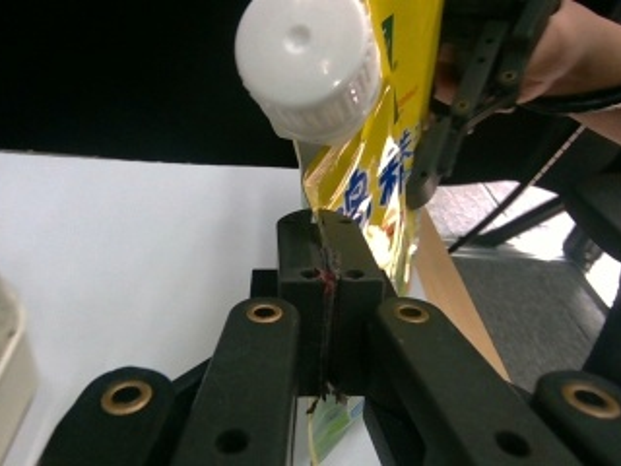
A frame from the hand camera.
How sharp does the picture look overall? A bit soft and low-resolution
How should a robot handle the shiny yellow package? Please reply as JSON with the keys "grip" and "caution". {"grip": "hold it gently but securely by the body", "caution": "avoid squeezing hard or puncturing the thin, flexible wrapping"}
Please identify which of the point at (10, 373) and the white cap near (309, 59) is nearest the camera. the white cap near (309, 59)
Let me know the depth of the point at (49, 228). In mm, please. 300mm
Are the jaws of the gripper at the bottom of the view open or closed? Closed, or very nearly so
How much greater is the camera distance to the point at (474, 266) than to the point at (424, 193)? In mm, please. 1182mm
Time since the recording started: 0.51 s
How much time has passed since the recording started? 0.51 s have passed since the recording started.
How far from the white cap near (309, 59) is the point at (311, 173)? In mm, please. 35mm
